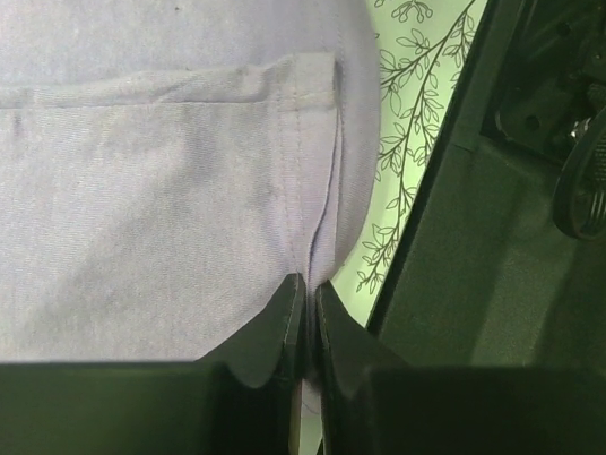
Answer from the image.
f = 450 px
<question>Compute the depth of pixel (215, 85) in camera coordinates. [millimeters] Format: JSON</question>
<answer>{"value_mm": 154}</answer>
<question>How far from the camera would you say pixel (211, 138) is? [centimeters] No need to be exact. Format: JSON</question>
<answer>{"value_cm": 15}</answer>
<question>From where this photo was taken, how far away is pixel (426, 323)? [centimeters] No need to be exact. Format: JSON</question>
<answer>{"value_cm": 16}</answer>
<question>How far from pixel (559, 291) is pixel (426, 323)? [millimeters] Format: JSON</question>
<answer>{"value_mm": 55}</answer>
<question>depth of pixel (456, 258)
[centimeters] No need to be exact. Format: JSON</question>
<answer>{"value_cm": 16}</answer>
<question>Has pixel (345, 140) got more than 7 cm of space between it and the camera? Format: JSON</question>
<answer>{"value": true}</answer>
